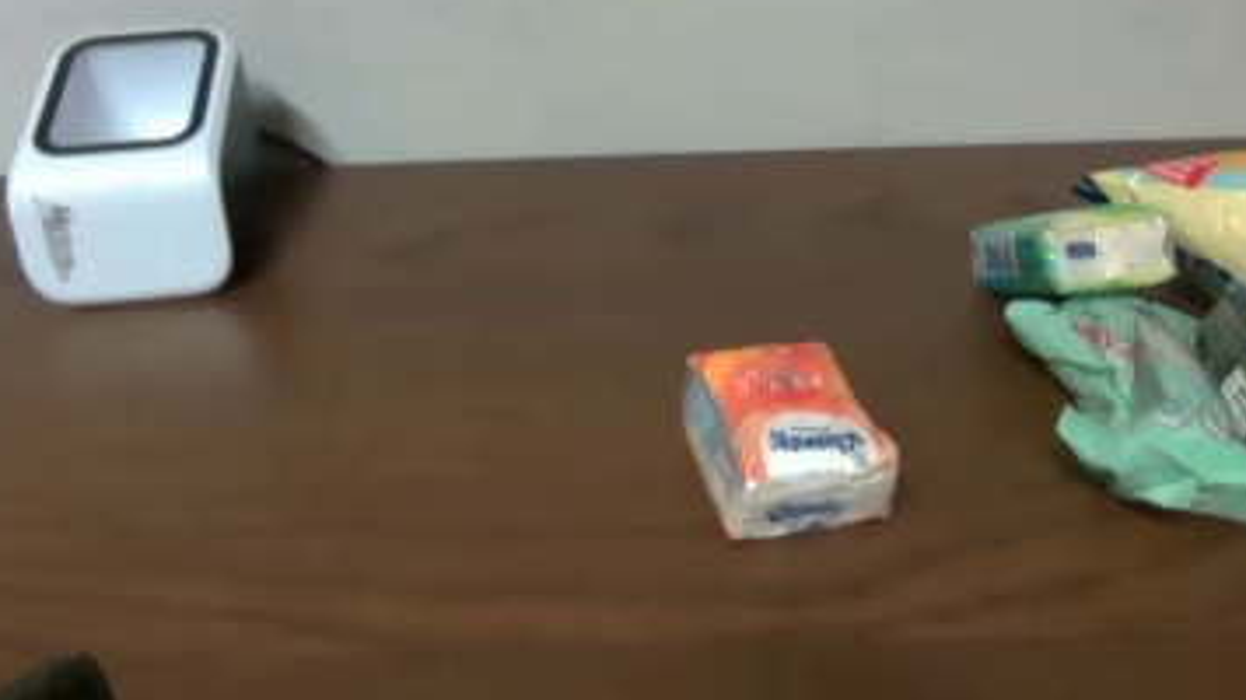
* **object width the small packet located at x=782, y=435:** 6 centimetres
